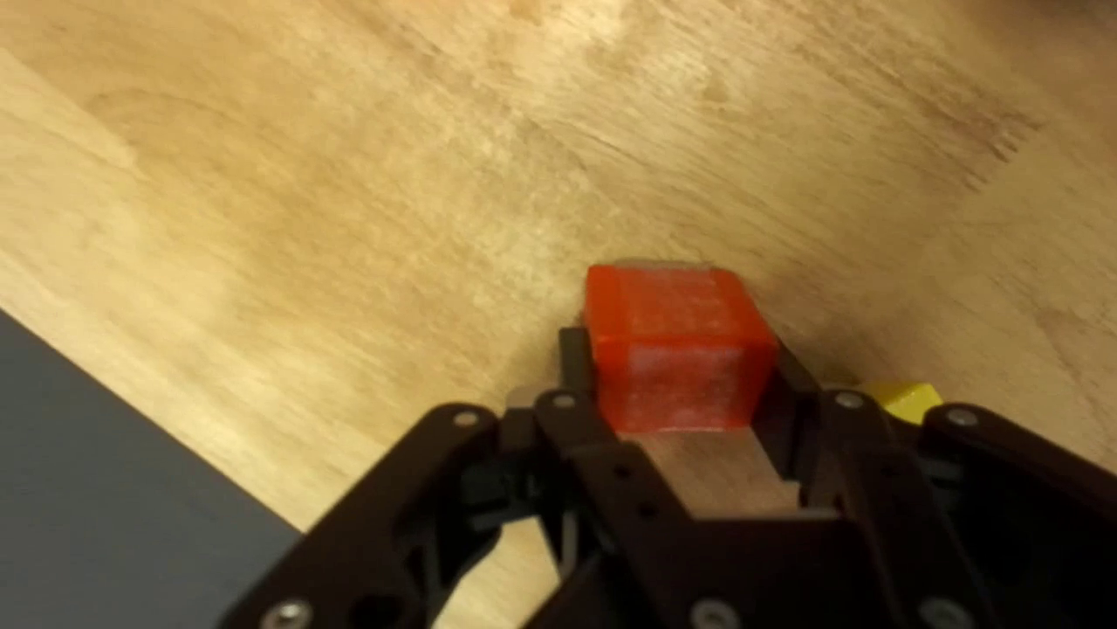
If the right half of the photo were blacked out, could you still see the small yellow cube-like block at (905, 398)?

No.

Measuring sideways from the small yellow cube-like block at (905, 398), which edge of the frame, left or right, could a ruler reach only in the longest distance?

Left.

